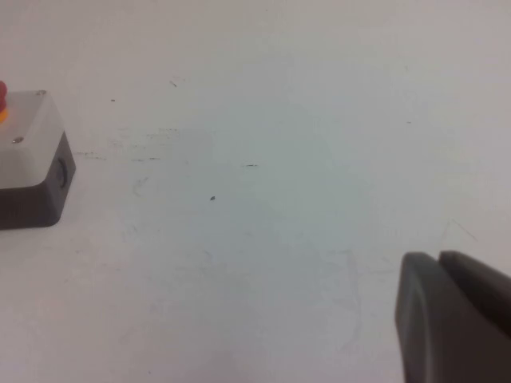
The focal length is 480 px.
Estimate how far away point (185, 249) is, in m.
0.301
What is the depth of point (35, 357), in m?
0.250
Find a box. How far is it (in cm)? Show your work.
Location: (32, 159)
Edges: (37, 90), (37, 227)
Size in pixels = 227 − 90 = 137 px
True size ≈ 9.1 cm
Distance = focal length × true size ÷ size in pixels = 480 × 9.1 ÷ 137 = 31.9 cm
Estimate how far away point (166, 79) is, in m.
0.475
